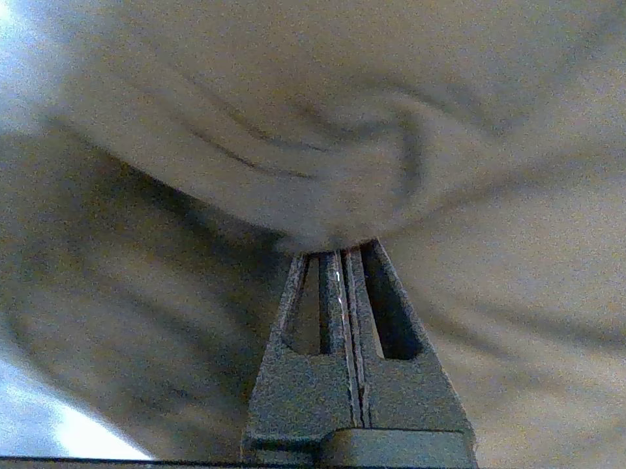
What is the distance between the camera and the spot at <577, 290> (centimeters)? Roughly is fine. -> 14
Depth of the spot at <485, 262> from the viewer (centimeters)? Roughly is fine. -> 14
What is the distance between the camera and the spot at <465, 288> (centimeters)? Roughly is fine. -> 14
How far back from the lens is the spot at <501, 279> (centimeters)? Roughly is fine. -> 14
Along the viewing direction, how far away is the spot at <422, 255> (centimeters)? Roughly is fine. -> 14
